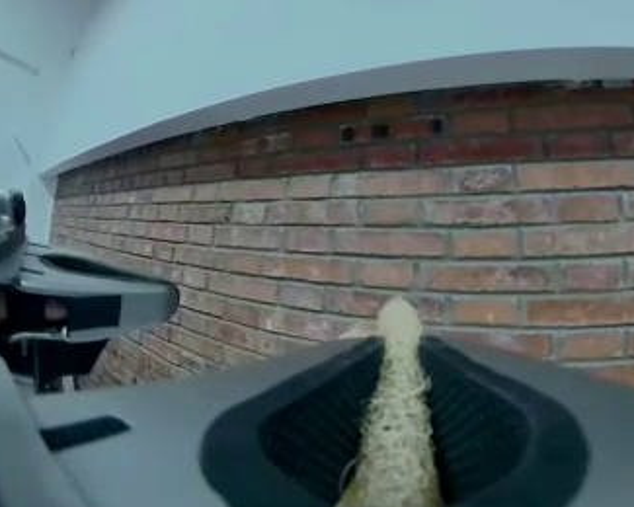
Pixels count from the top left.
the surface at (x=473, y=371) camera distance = 80 mm
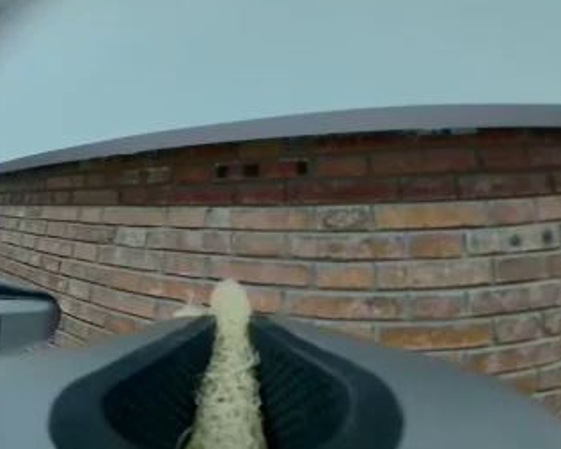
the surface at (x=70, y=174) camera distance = 741 mm
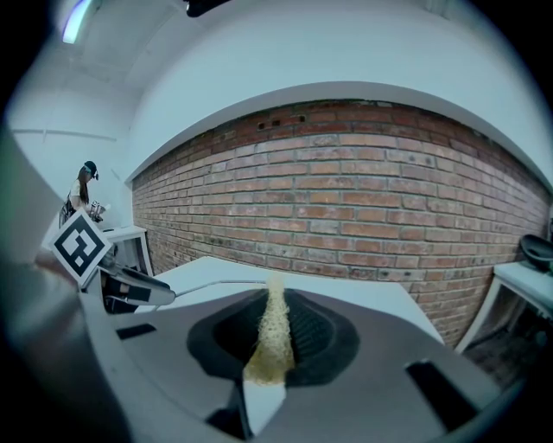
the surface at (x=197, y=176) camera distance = 712 mm
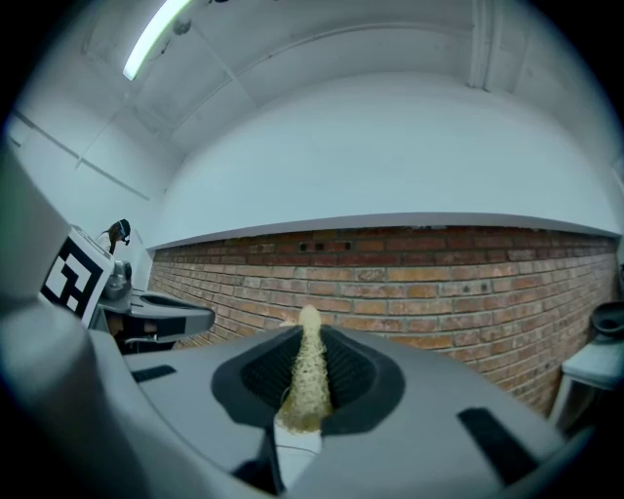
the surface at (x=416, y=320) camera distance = 411 mm
